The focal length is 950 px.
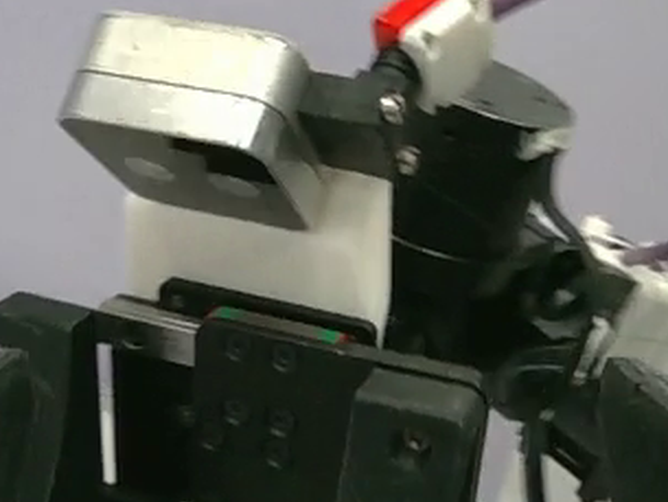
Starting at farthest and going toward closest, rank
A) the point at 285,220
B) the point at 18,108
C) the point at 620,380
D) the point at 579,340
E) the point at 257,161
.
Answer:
the point at 18,108 → the point at 579,340 → the point at 285,220 → the point at 257,161 → the point at 620,380

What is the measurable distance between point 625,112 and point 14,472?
795 mm

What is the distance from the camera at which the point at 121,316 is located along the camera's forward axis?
0.657 feet

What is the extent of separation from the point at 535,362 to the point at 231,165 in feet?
0.525

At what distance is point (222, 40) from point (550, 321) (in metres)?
0.167

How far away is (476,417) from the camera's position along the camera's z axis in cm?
16.9

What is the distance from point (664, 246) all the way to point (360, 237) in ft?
2.503

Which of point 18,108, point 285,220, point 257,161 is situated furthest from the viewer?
point 18,108

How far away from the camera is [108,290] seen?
1.024 metres

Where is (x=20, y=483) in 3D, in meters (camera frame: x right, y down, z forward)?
(-0.048, 0.036, 0.145)

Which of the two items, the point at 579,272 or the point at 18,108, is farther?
the point at 18,108

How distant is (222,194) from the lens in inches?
7.20

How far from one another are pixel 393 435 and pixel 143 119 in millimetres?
70

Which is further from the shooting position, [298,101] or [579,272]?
[579,272]

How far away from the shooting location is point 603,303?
32.2cm

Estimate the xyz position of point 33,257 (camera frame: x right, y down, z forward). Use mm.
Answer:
(-326, 7, 1035)

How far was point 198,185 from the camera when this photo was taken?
0.596 feet

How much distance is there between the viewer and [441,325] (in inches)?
10.17

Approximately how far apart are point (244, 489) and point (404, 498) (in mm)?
43

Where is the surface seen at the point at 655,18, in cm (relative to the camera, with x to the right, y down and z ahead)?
(27.8, -20.1, 81.6)

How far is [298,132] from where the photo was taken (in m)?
0.167

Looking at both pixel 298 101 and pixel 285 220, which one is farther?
pixel 285 220

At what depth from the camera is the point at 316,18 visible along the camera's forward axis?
86.2 centimetres
